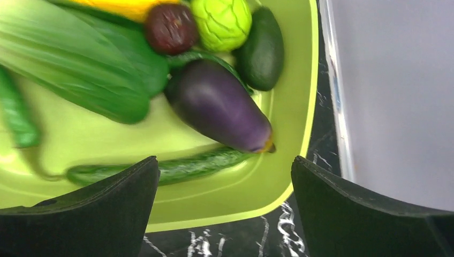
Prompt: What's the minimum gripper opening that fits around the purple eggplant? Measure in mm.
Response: roughly 64 mm

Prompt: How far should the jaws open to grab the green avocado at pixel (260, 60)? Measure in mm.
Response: roughly 48 mm

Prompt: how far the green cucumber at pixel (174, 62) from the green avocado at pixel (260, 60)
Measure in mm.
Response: roughly 93 mm

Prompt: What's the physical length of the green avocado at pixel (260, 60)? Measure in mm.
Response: roughly 77 mm

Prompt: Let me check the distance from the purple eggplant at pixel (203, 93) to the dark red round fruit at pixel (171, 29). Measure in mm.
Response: roughly 66 mm

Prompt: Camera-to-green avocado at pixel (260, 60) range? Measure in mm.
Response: roughly 257 mm

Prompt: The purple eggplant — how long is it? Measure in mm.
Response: roughly 135 mm

